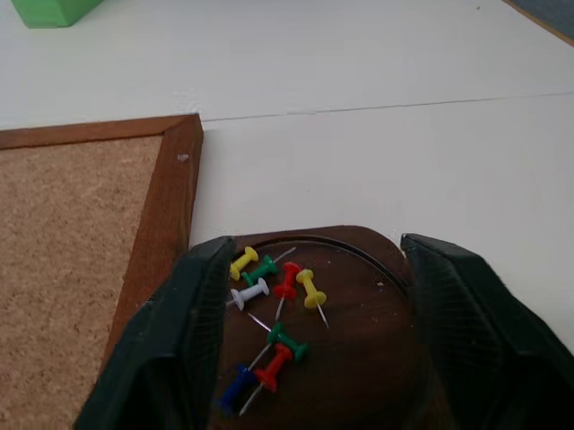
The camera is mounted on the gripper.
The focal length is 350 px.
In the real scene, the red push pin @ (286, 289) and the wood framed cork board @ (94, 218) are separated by 9.5 cm, point to point.
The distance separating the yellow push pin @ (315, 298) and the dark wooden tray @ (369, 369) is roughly 2.9 cm.
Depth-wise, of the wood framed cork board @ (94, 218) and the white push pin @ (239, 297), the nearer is the white push pin.
